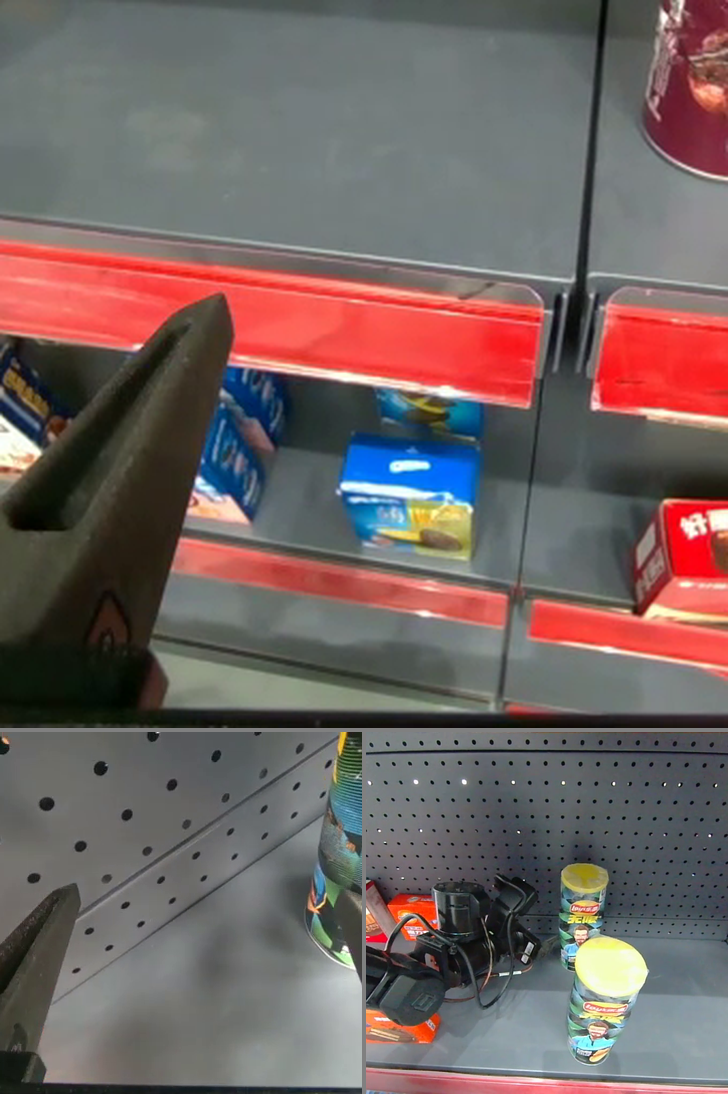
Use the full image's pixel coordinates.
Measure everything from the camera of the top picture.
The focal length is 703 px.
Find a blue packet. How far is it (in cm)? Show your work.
Position in the image: (409, 493)
Opposite edges: (338, 489), (474, 502)
Apparent size = √((474 − 338)² + (502 − 489)²) = 137 px
Actual size ≈ 10.1 cm
Depth = focal length × actual size / apparent size = 703 × 10.1 / 137 = 51.8 cm
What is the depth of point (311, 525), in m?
0.632
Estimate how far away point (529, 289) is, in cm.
24.3
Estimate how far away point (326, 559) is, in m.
0.621
